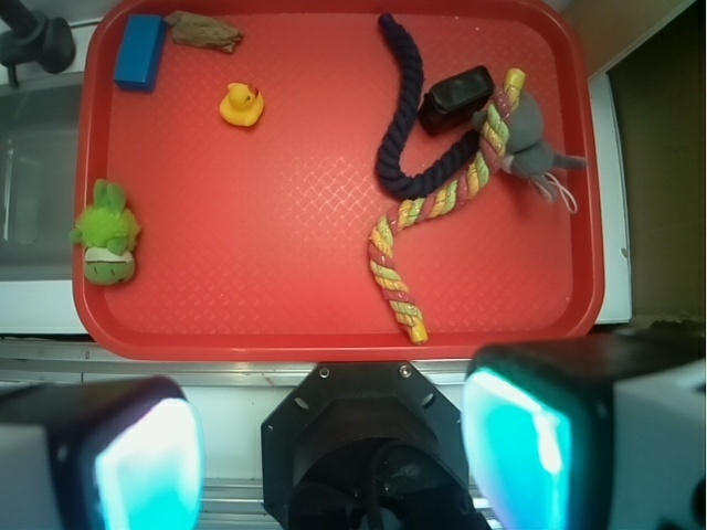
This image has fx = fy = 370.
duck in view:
yes
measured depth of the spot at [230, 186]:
282mm
